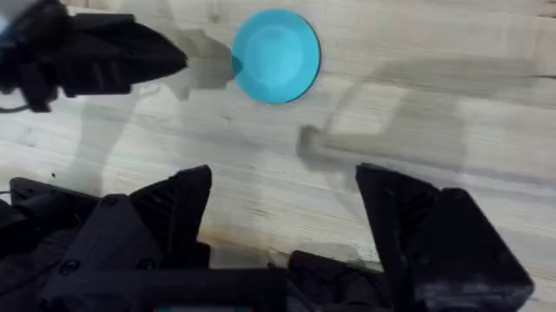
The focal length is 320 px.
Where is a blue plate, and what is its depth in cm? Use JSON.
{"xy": [274, 48], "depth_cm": 39.7}
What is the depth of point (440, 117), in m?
0.371
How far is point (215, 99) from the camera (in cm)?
43.6
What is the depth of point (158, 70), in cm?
28.8
